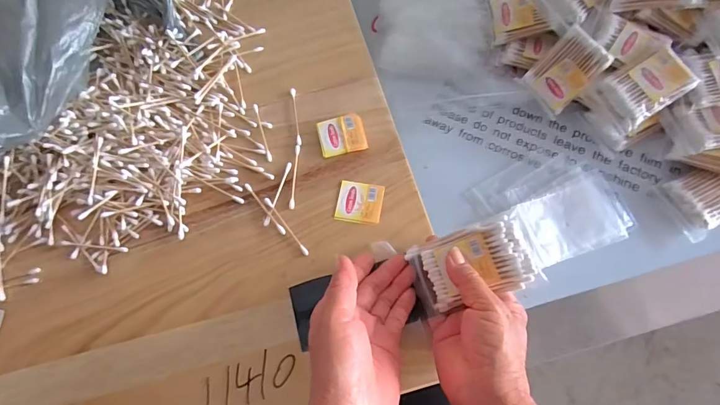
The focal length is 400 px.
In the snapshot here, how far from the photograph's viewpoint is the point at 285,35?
1.597 feet

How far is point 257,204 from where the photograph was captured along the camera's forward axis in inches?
16.14

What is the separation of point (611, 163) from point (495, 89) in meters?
0.152

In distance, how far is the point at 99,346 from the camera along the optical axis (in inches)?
14.76

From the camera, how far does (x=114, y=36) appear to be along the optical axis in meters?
0.481

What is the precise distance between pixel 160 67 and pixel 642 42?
0.531 metres

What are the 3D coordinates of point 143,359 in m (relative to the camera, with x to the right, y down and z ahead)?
(-0.193, 0.140, 0.360)

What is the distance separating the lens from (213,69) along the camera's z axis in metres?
0.463

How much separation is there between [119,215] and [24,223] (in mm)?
112

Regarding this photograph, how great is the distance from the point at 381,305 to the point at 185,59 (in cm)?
35.5

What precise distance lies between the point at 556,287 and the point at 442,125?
0.714 ft

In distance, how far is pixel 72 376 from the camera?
35.7cm

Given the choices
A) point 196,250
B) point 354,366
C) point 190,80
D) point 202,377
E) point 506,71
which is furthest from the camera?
point 506,71

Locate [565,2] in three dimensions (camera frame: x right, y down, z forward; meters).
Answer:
(0.222, -0.216, 0.438)

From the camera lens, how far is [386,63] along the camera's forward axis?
0.498 m

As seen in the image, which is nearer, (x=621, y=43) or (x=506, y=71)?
(x=621, y=43)

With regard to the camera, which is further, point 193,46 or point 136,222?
point 193,46

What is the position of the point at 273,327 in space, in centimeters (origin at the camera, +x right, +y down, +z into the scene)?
(-7.8, 11.3, 36.6)

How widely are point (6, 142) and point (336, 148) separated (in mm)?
315

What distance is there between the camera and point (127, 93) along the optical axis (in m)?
0.458

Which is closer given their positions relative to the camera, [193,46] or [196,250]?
[196,250]

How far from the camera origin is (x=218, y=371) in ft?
1.173

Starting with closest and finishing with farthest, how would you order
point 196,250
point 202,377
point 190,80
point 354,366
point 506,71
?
point 354,366, point 202,377, point 196,250, point 190,80, point 506,71
